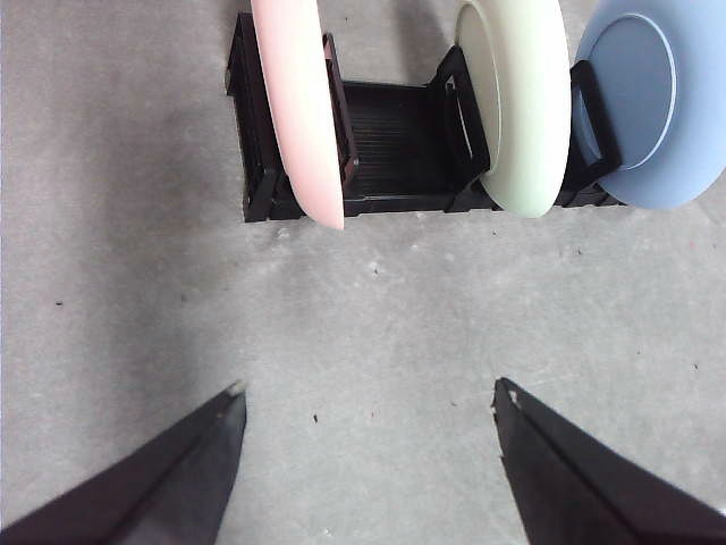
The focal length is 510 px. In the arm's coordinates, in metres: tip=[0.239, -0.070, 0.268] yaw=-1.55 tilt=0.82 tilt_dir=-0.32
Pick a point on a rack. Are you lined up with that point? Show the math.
Rack: pixel (387, 148)
Going straight down, the gripper lands at: (247, 457)
Offset right in the image ≈ 0.093 m
Offset up in the image ≈ 0.249 m
Image right, in the arm's axes = (cos(yaw), sin(yaw)) = (cos(-1.55), sin(-1.55)) = (0.021, -1.000)
Image up, in the arm's axes = (-sin(yaw), cos(yaw)) = (1.000, 0.021)
Move = offset right × image right + offset up × image up = 0.093 × (0.021, -1.000) + 0.249 × (1.000, 0.021) = (0.251, -0.088) m
Target = tip + move = (0.239, -0.070) + (0.251, -0.088) = (0.490, -0.158) m
Length of the move = √(0.251² + (-0.088)²) = 0.266 m
Lined up (within 0.02 m)? 0.266 ≥ 0.02, so no
